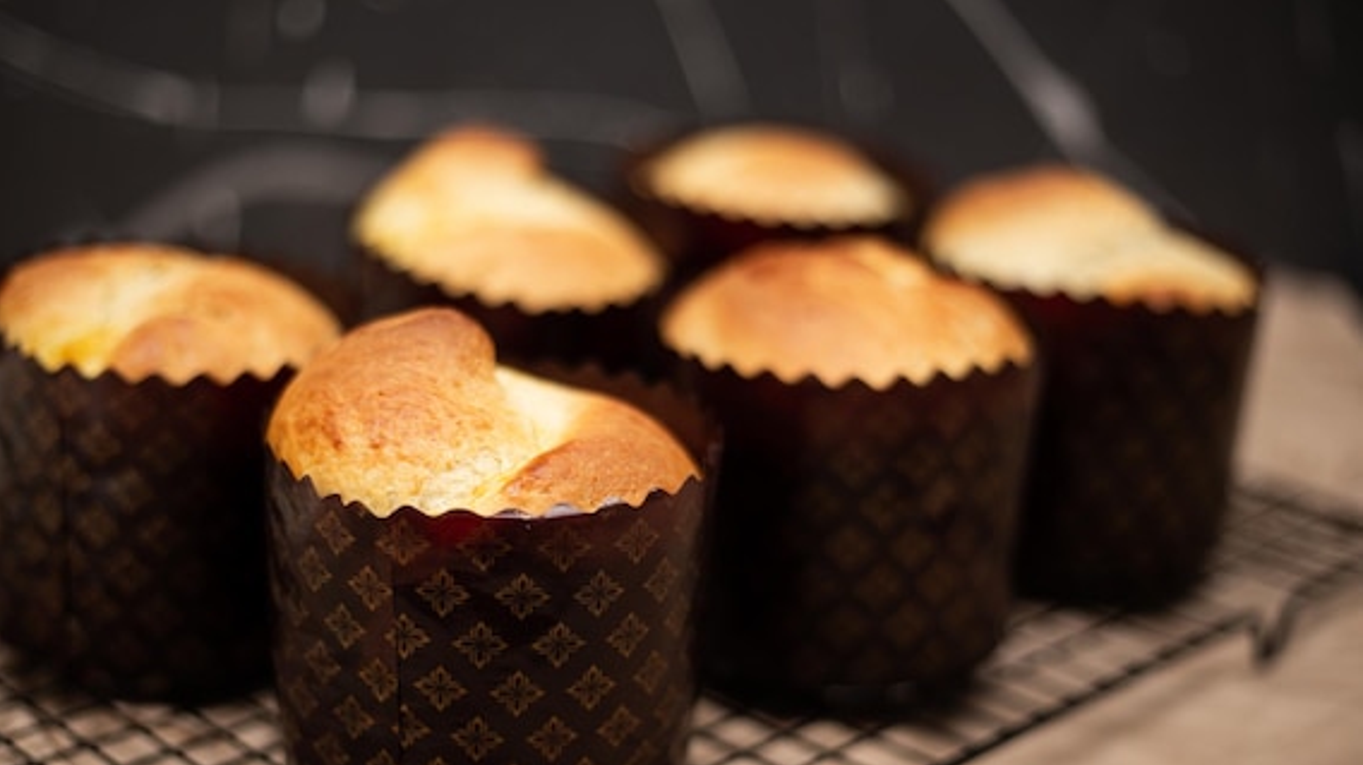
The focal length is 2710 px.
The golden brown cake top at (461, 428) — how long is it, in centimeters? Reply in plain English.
around 7.1 cm
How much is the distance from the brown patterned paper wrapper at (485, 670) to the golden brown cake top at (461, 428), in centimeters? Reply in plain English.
They're about 4.3 cm apart.
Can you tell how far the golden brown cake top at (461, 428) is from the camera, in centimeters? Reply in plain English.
Its depth is about 46.0 cm.
